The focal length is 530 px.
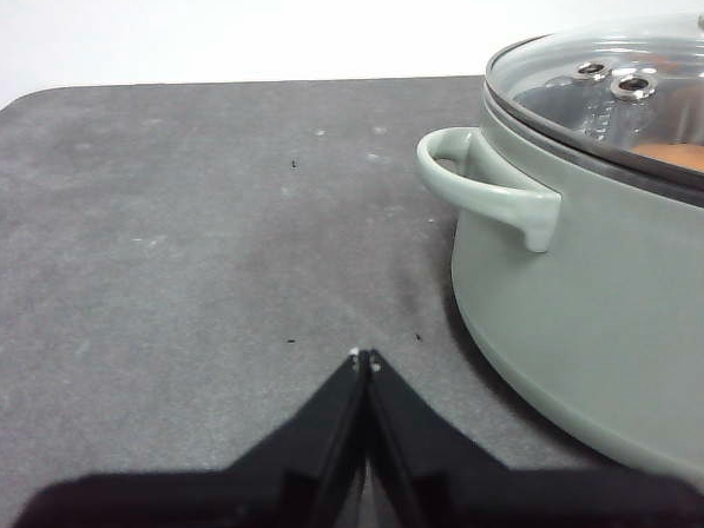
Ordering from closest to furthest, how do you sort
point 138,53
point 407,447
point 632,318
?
point 407,447, point 632,318, point 138,53

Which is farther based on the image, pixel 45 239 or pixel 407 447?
pixel 45 239

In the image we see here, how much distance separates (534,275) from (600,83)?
150 mm

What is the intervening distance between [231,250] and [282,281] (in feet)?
0.181

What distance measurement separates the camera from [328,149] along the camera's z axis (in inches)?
20.88

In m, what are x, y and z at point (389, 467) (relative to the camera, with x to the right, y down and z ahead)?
(0.006, 0.034, 0.090)

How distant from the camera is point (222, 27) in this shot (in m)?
0.693

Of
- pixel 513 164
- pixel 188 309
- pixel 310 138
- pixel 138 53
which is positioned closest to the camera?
pixel 513 164

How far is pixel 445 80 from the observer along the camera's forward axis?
0.705 metres

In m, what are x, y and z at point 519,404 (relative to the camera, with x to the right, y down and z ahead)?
(0.082, 0.069, 0.262)

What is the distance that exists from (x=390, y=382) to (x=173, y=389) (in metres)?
0.197

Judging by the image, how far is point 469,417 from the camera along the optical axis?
0.843 ft

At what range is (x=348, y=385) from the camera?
0.357 ft

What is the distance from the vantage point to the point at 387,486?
0.305ft

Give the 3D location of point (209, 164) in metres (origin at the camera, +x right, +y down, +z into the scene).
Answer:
(-0.133, -0.093, 0.503)

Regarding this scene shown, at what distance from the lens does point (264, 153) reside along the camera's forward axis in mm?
522

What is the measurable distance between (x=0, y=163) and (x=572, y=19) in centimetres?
69.8

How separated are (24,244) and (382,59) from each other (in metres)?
0.509

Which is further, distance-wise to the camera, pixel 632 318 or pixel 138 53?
pixel 138 53

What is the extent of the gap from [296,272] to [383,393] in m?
0.258

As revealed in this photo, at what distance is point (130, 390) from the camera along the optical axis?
0.909ft

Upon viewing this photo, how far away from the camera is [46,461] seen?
0.244 metres

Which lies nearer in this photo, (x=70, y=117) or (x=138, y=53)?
(x=70, y=117)
